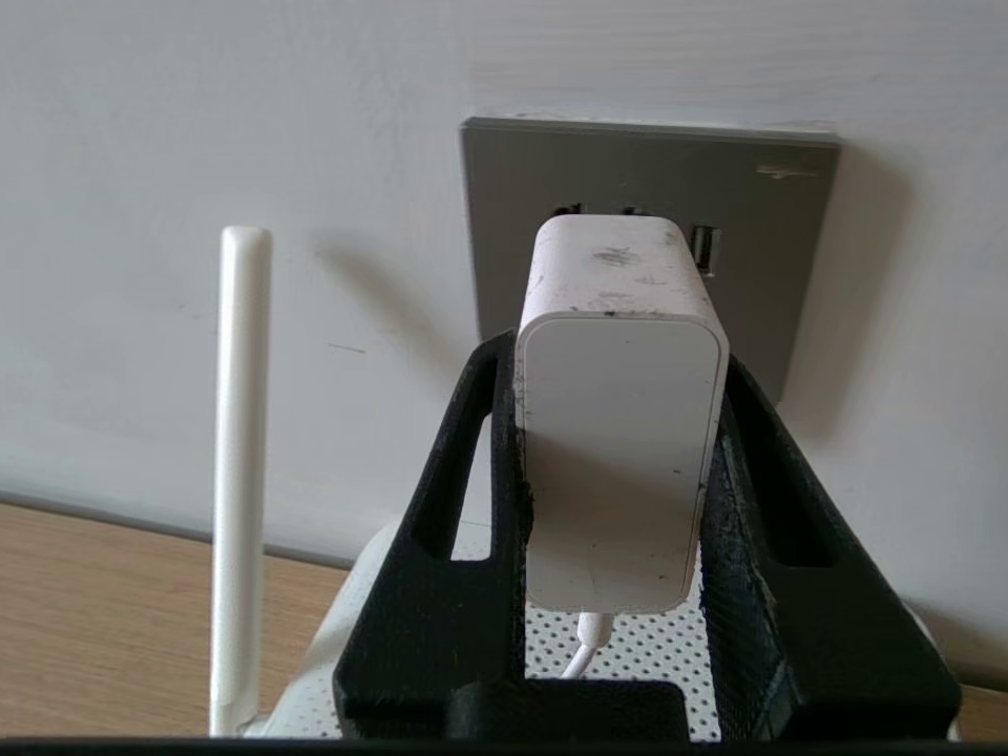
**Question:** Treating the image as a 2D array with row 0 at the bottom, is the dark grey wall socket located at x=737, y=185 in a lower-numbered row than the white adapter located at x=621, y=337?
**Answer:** no

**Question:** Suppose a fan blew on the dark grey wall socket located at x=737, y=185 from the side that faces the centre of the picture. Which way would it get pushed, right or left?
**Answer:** right

